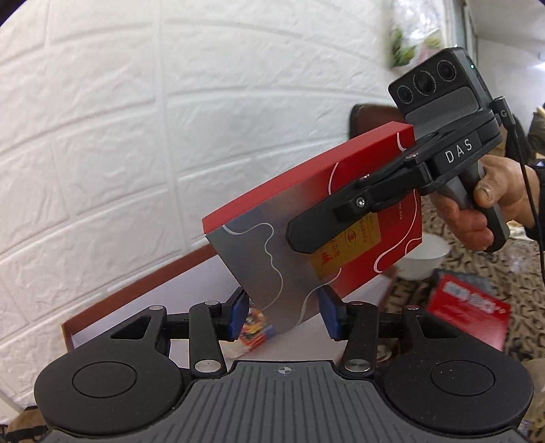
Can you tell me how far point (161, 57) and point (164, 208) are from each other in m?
0.14

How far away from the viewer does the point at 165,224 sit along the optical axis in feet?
0.73

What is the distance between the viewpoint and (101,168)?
161mm

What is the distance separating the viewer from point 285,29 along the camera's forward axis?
23.3cm

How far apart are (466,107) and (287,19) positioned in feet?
0.76

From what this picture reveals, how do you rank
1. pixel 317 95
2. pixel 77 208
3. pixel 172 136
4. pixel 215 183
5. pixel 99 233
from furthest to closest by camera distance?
pixel 317 95, pixel 215 183, pixel 172 136, pixel 99 233, pixel 77 208

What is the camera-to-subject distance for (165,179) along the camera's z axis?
20.9 cm

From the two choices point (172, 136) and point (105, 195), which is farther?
point (172, 136)

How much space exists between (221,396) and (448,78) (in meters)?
0.22

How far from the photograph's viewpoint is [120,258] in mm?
198

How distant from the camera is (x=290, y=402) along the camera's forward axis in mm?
44

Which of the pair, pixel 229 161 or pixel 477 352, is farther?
pixel 229 161

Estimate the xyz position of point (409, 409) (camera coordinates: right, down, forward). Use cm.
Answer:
(2.6, 3.6, 3.7)

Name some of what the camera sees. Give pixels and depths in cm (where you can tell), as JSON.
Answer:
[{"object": "flat red-and-silver cardboard box", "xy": [288, 272]}, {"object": "white embossed brick-pattern wall", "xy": [136, 119], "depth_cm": 16.9}, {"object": "patterned brown worktop", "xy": [525, 307]}]

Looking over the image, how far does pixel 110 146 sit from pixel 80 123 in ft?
0.11

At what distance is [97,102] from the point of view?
13.8 centimetres

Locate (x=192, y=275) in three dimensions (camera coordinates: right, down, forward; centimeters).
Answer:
(-9.6, 4.7, 25.8)

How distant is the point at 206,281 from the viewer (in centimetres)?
27.5
